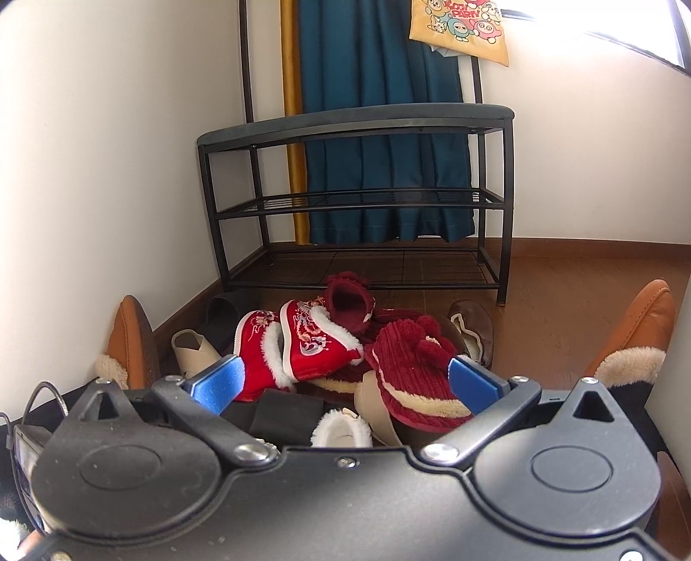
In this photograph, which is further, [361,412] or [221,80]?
[221,80]

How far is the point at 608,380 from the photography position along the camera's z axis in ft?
1.135

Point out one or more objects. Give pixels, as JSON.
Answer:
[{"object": "shoe rack", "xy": [358, 202]}]

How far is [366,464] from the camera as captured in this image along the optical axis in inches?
2.12

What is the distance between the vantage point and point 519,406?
70mm

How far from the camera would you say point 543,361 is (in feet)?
1.774

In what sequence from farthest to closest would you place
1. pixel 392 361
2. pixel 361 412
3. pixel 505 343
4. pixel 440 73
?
1. pixel 440 73
2. pixel 505 343
3. pixel 361 412
4. pixel 392 361

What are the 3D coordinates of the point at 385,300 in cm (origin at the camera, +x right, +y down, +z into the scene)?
(9.2, 4.4, 79.6)

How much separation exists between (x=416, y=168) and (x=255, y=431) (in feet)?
2.919

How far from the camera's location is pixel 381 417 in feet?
1.313

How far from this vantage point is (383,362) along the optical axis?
0.379 m

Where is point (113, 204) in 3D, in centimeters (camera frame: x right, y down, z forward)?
(-47.0, -15.8, 51.1)

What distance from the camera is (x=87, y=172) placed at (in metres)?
0.431

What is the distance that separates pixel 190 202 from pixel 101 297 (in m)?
0.368

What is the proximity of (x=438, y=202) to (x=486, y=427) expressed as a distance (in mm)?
721

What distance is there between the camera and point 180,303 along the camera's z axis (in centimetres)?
73.3

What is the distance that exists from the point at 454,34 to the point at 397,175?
1.630 feet

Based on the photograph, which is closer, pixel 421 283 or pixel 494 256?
pixel 421 283
